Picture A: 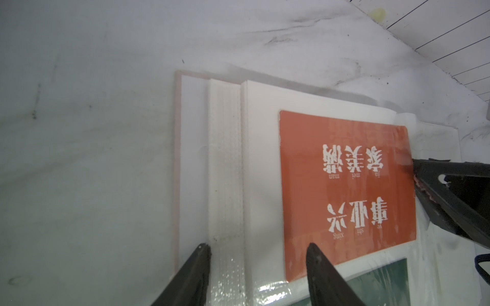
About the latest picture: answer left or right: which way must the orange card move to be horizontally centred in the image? left
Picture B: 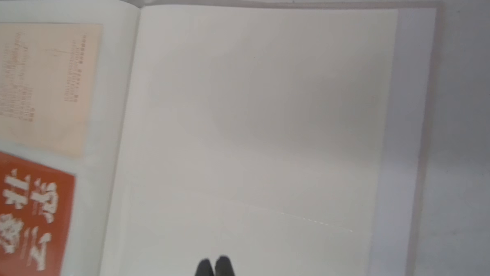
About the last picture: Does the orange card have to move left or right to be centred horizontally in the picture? right
